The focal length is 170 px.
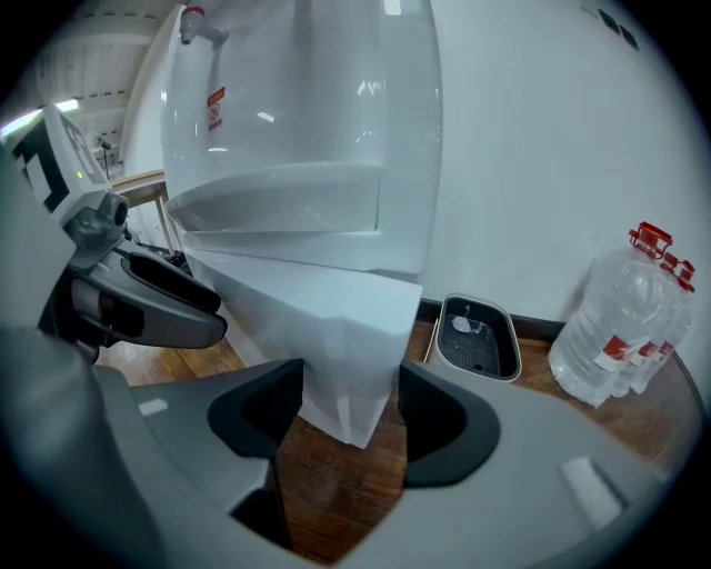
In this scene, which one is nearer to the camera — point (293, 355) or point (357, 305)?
point (357, 305)

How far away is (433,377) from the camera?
6.1 cm

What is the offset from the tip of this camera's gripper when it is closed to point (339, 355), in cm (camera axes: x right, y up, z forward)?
(-0.1, 1.5, -2.6)

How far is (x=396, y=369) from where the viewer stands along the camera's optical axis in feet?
0.25

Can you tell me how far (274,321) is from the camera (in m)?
0.09

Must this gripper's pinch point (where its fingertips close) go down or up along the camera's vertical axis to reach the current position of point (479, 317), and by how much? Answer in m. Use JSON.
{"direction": "down", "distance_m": 0.041}

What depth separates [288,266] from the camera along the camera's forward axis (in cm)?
11.4

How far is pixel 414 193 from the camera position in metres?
0.07

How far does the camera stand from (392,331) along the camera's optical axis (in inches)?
2.53

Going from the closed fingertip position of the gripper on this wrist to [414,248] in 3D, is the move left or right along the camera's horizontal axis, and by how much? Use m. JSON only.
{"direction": "right", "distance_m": 0.038}

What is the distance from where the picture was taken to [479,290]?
0.41 m

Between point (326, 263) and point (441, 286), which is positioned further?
point (441, 286)

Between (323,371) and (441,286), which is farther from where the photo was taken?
(441,286)

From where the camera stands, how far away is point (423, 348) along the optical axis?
0.45 metres

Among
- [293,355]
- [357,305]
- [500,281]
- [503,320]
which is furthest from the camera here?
[500,281]

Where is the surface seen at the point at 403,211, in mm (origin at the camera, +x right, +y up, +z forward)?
(24, 33, 76)

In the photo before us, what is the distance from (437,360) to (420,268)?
0.25 meters

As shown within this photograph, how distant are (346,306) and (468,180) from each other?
0.42 metres

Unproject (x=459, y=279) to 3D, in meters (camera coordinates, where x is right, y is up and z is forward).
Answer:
(0.291, 0.002, 0.422)

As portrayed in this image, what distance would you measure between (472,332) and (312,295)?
41.7 centimetres

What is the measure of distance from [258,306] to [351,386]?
0.247 feet

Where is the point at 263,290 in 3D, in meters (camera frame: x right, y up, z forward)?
(-0.052, -0.006, 0.088)

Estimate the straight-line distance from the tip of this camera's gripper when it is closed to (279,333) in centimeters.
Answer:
4.6

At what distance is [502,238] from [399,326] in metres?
0.45

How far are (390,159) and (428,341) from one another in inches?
20.31

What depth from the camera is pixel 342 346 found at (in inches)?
3.02

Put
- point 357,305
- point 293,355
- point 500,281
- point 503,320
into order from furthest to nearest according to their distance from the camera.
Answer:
point 500,281 → point 503,320 → point 293,355 → point 357,305
